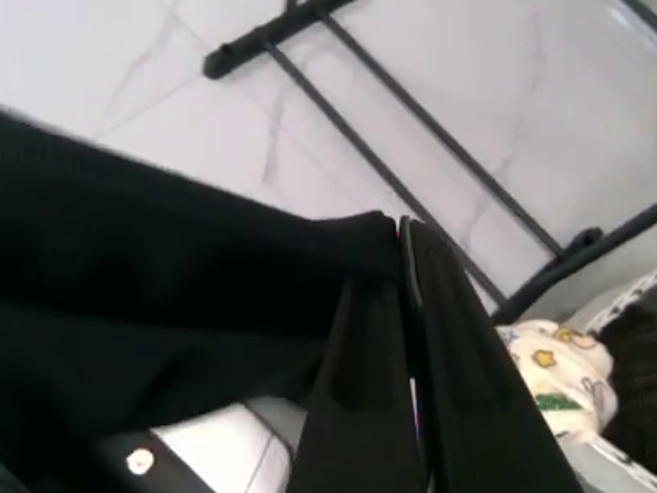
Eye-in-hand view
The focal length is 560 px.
What depth would a depth sensor at the camera report for pixel column 592, row 168? Round it.
Answer: Roughly 119 cm.
For this image, determine the depth of pixel column 408, row 154. Round it.
Answer: Roughly 111 cm.
Estimate the real-world distance between pixel column 618, row 391 and pixel column 395, row 132. Round it.
Answer: Roughly 65 cm.
At what distance from the camera does pixel column 395, row 132 appear? Round it.
Answer: Roughly 112 cm.
